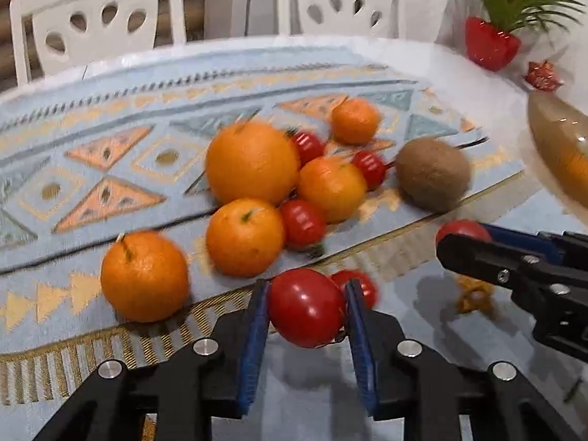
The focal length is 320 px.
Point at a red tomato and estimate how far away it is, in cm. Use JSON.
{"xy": [304, 306], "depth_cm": 10.8}
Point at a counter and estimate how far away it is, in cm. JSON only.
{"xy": [306, 437], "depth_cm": 11.7}
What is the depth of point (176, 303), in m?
0.139
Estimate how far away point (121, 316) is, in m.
0.143
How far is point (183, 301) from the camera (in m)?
0.156
